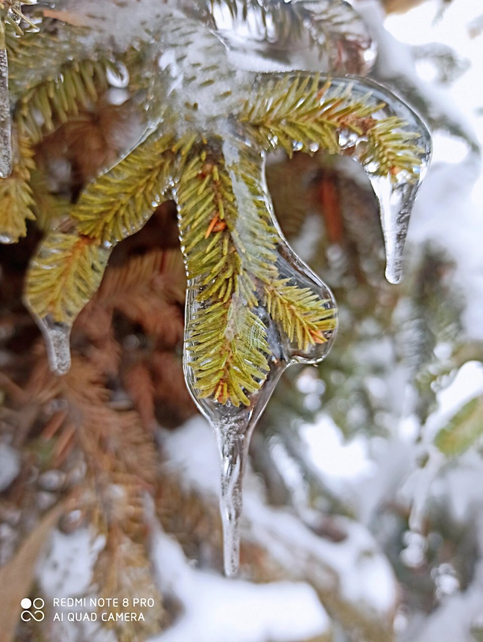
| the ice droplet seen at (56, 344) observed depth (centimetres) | 18 |
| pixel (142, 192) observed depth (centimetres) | 16 |
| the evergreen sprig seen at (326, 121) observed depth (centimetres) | 15 |
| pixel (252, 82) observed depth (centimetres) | 16 |
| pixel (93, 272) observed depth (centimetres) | 17 |
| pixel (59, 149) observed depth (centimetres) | 22 |
